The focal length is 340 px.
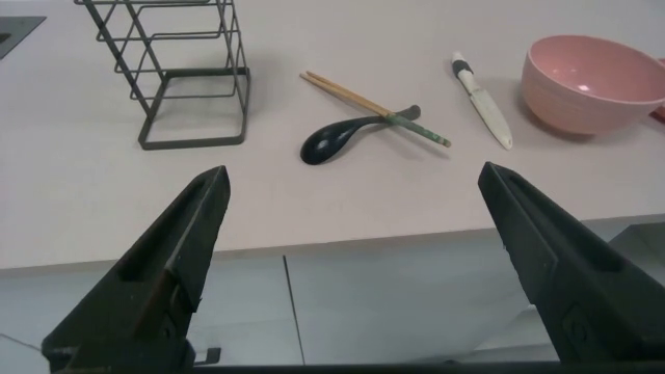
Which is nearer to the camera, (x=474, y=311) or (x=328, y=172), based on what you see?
(x=328, y=172)

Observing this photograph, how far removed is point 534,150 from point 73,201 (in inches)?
19.63

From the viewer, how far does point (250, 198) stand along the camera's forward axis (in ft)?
1.098

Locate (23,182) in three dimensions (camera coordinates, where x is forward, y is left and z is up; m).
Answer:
(0.347, 0.315, 0.010)

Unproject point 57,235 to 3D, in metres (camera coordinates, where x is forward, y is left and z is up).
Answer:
(0.305, 0.247, -0.039)

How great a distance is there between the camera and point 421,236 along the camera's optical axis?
315 mm

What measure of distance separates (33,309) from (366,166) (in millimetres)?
402

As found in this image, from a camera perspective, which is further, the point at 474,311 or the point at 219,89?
the point at 474,311

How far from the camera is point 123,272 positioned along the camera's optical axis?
0.080 meters

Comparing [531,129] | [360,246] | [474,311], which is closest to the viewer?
[360,246]

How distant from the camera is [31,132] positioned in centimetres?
39.7

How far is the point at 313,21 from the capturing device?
0.615 m

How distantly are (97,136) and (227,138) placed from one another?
157 millimetres

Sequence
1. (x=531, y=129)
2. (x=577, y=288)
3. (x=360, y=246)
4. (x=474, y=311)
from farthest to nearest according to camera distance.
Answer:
(x=474, y=311) > (x=531, y=129) > (x=360, y=246) > (x=577, y=288)

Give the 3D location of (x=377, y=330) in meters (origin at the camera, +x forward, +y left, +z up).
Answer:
(0.598, -0.082, -0.244)

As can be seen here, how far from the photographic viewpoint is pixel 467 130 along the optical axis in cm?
41.6

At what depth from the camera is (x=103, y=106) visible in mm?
430

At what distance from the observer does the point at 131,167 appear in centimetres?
36.0

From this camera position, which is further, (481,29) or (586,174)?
(481,29)

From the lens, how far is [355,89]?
467 mm

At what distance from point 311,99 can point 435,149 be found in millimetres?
173

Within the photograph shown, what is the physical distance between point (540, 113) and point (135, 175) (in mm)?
460

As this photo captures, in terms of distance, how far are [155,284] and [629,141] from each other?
537 millimetres
